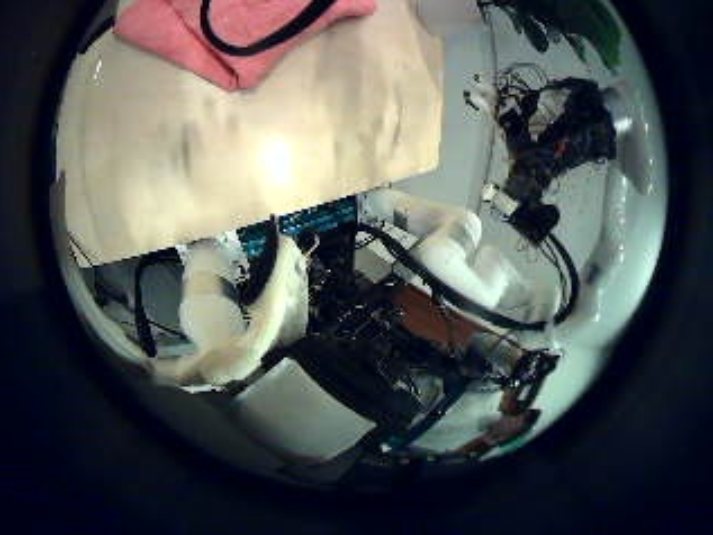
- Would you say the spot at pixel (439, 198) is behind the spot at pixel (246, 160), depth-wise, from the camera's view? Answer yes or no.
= yes
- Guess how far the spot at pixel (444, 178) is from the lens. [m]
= 0.966
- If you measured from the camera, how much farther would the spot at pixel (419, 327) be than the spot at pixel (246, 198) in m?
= 1.157
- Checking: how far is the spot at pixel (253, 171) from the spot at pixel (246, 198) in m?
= 0.049
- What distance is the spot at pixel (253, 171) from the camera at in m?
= 0.224
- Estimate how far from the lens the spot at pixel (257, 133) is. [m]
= 0.185
